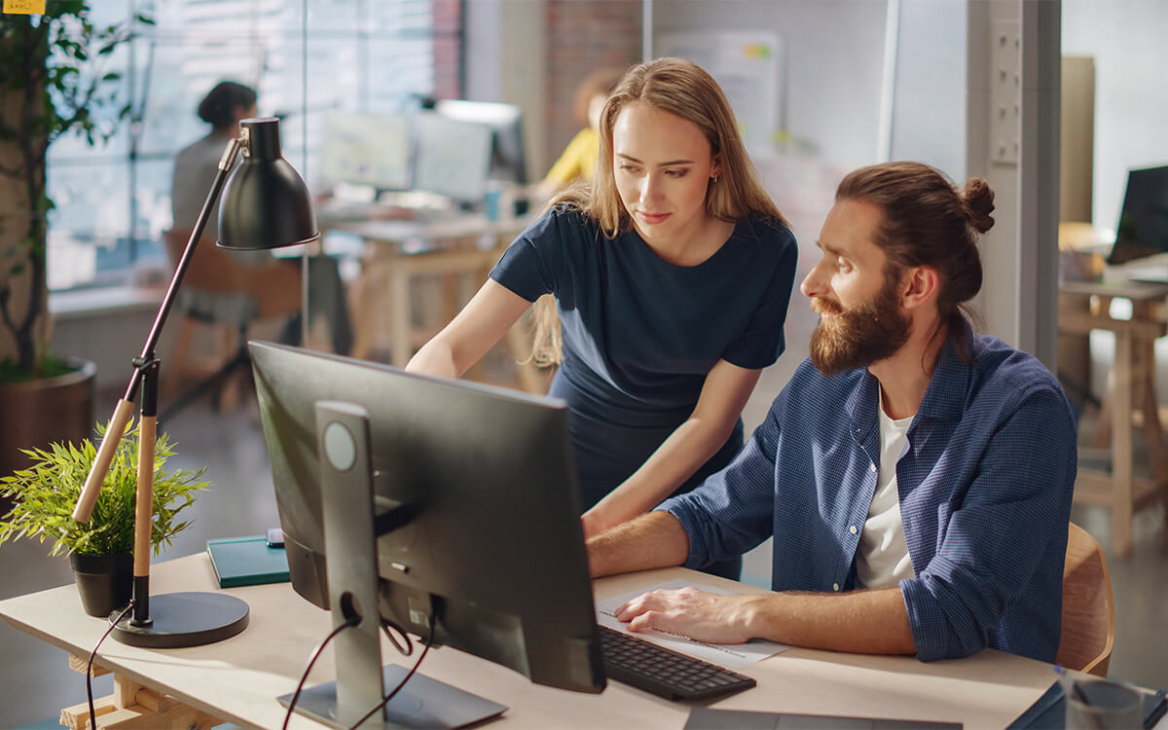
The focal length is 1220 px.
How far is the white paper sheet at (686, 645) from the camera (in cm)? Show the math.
Edge pixels: (617, 595), (786, 649)
Actual span ≈ 23.3 cm
Apparent span = √((786 - 617)² + (649 - 595)²) = 177 px
Distance = focal length × actual span / apparent span = 1220 × 23.3 / 177 = 160.6 cm
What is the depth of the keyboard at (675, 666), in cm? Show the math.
Edge pixels: (598, 631), (755, 686)
Actual span ≈ 20.5 cm
Apparent span = √((755 - 598)² + (686 - 631)²) = 166 px
Distance = focal length × actual span / apparent span = 1220 × 20.5 / 166 = 150.7 cm
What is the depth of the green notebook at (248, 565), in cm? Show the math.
Edge pixels: (211, 564), (286, 556)
Actual span ≈ 11.8 cm
Apparent span = √((286 - 211)² + (564 - 556)²) = 75 px
Distance = focal length × actual span / apparent span = 1220 × 11.8 / 75 = 191.9 cm
